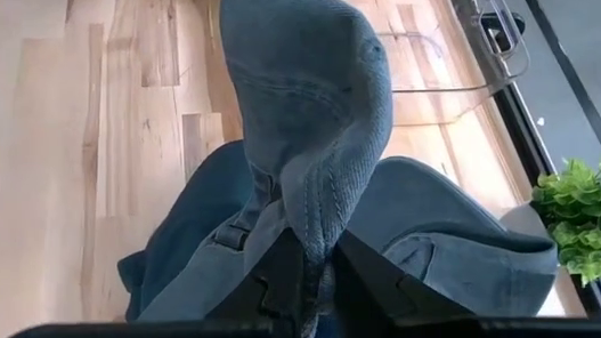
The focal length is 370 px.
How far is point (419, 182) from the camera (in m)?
0.357
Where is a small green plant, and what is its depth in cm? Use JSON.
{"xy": [587, 200], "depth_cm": 30.6}
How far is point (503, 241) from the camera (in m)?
0.318
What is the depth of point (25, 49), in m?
0.425
